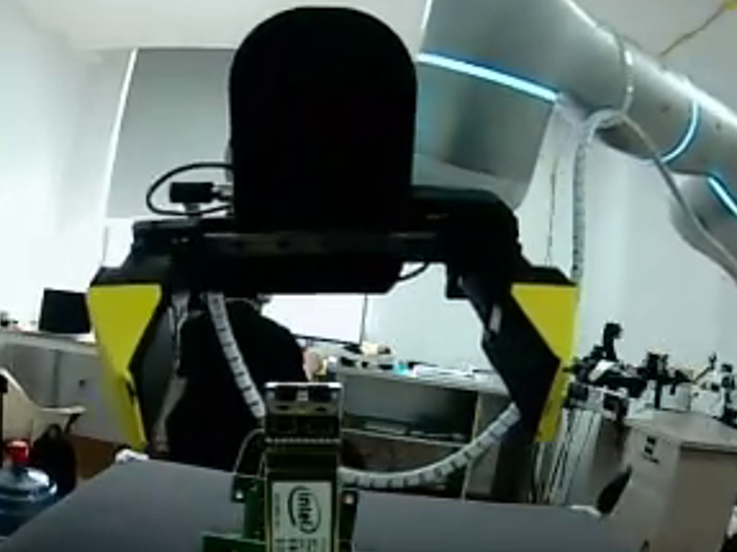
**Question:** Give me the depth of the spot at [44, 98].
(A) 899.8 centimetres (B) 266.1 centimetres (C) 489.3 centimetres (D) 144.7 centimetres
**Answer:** B

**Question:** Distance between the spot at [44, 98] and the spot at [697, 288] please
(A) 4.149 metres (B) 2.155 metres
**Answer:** A

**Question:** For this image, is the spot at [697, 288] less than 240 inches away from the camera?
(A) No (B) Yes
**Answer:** B

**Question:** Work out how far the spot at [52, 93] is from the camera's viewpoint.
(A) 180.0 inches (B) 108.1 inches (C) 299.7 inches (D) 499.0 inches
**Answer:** B

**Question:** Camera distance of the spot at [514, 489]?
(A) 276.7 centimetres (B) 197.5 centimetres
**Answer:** A

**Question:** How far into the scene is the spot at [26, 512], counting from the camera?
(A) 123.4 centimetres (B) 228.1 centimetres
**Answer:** A

